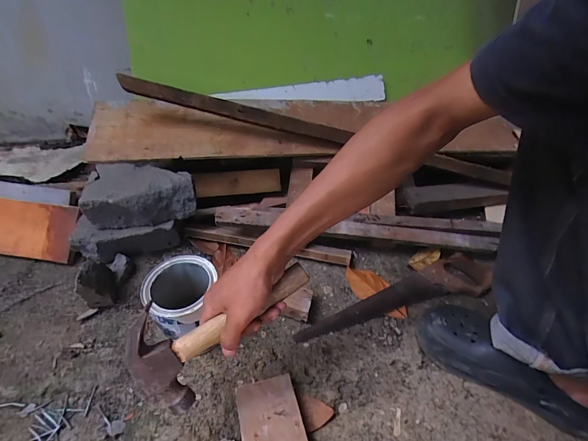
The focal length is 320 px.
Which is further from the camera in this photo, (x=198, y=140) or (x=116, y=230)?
(x=198, y=140)

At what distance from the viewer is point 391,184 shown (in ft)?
1.23

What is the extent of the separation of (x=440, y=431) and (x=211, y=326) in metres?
0.37

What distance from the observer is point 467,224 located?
2.240ft

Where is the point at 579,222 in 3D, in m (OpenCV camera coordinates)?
(0.297, 0.002, 0.338)

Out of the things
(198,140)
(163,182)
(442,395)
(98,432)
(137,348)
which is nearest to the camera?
(137,348)

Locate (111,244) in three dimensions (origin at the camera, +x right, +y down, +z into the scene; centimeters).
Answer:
(-34.8, 4.7, 62.0)

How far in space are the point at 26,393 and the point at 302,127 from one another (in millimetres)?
651

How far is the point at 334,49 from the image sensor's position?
3.454 ft

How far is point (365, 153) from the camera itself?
35.1 cm

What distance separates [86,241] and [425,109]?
61.7cm

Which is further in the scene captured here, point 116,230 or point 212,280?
point 116,230

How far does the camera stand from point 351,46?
1.08m

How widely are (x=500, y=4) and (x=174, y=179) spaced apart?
1.15 metres

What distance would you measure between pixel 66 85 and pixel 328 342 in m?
0.95

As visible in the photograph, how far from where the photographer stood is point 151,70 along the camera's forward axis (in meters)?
0.93

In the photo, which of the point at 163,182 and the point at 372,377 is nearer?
the point at 372,377

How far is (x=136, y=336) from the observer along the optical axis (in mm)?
341

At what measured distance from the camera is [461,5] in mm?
993

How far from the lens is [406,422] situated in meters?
0.48

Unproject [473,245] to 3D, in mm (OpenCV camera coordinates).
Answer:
(382, 53, 692)

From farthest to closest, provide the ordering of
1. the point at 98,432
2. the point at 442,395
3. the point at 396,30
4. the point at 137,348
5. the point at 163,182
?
the point at 396,30 → the point at 163,182 → the point at 442,395 → the point at 98,432 → the point at 137,348

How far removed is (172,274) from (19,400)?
278 mm
